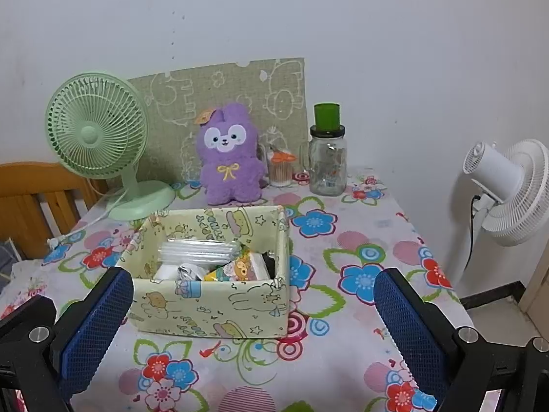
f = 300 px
What's the grasp width for the purple plush (millimetres)?
Answer: 120 mm.
Determine whether the purple plush or the green fan seen at (96,114) is closer to the camera.
Answer: The green fan.
